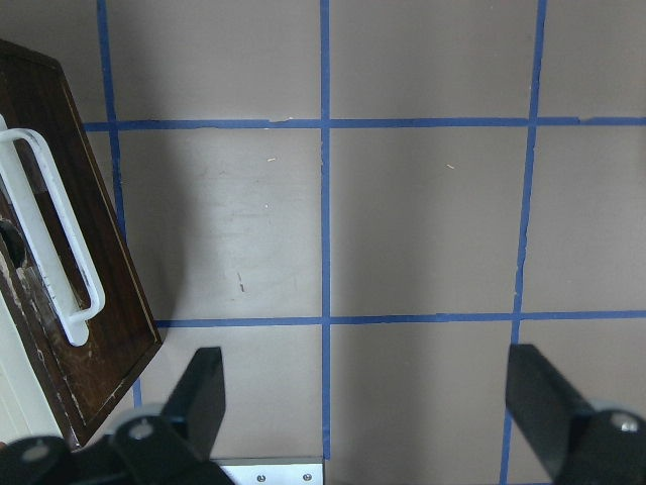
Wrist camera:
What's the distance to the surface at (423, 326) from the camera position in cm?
58 cm
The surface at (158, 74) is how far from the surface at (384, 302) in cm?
36 cm
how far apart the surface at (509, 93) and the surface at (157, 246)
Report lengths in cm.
44 cm
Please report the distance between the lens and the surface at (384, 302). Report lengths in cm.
57 cm
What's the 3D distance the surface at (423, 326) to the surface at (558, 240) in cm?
19 cm
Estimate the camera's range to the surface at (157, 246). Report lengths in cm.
55 cm
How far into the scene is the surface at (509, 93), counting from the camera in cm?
53 cm
